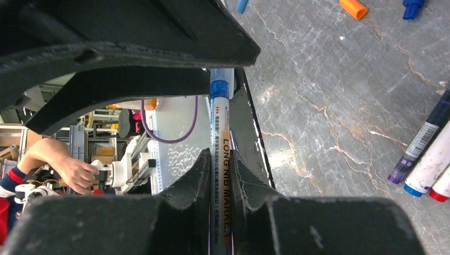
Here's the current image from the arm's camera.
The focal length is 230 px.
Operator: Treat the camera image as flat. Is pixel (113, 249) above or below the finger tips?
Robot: below
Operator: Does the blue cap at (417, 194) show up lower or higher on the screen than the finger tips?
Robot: lower
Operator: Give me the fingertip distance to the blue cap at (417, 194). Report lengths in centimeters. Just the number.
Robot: 16.7
